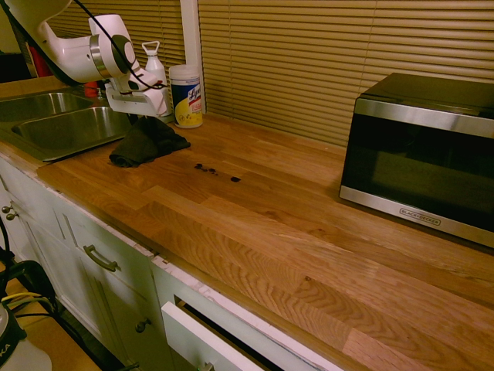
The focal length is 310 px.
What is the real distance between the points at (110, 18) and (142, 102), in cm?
20.5
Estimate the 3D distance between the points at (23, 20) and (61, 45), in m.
0.14
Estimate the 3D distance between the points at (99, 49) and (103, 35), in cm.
3.6
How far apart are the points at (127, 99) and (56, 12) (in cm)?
34.7
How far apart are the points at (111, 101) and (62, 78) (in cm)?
21.0
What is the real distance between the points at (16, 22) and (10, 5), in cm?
3.7
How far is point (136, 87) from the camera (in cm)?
78.5
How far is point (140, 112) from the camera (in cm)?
86.0
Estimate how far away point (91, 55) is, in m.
0.67
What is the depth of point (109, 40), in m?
0.67
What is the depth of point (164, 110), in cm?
83.4
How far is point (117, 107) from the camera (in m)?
0.90
